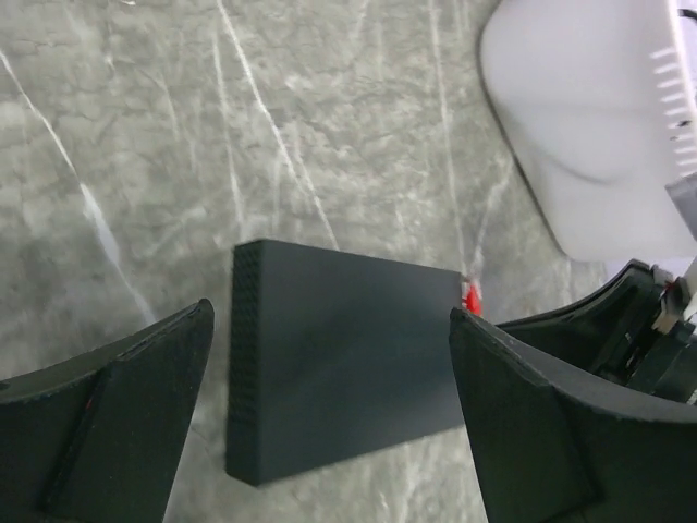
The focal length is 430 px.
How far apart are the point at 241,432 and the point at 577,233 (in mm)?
413

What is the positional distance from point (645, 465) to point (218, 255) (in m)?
0.17

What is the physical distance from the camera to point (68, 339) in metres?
0.15

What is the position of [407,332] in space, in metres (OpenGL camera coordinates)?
(0.034, -0.039, -0.241)

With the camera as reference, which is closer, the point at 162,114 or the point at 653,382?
the point at 162,114

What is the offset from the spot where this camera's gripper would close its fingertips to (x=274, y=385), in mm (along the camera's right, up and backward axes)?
(-24, -32, -25)

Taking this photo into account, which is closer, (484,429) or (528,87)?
(484,429)

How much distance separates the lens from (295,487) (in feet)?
0.68

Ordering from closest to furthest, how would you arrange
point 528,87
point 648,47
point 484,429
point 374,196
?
point 484,429
point 374,196
point 648,47
point 528,87

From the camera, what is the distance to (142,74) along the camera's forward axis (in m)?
0.17

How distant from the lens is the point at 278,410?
0.573 ft

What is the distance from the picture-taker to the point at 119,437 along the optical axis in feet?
0.29

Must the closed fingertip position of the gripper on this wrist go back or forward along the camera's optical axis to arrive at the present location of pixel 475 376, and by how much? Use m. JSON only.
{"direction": "back", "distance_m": 0.028}

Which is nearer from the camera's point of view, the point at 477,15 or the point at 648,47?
the point at 648,47

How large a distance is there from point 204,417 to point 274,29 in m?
0.20

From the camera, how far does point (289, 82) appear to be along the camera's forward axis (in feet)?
0.76

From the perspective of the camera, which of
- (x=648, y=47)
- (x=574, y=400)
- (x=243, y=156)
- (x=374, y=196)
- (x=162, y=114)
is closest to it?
(x=574, y=400)

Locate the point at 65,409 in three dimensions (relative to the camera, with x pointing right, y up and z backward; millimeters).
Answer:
(-48, -25, -72)

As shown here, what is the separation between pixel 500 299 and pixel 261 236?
0.816 feet

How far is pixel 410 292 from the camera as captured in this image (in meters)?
0.24

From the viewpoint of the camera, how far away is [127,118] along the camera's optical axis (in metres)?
0.17

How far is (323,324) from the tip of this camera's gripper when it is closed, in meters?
0.05

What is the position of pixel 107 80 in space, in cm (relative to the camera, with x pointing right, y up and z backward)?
(-9.4, 7.2, -16.5)

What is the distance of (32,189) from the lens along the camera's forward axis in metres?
0.14

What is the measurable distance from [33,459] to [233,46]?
0.20 m

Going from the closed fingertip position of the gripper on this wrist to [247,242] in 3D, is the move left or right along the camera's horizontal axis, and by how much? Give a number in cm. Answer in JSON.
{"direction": "left", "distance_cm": 3.7}
